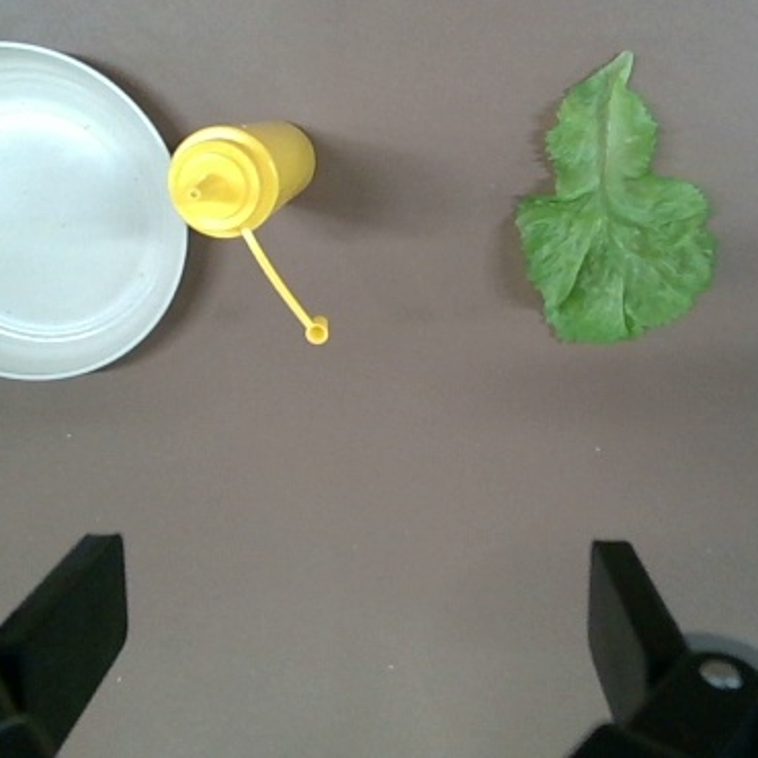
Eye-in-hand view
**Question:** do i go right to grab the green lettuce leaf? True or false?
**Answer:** true

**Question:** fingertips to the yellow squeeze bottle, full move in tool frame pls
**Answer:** Travel 6 cm to the left, 8 cm up and 17 cm forward.

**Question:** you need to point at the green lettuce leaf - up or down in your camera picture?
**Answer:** Move up in the image.

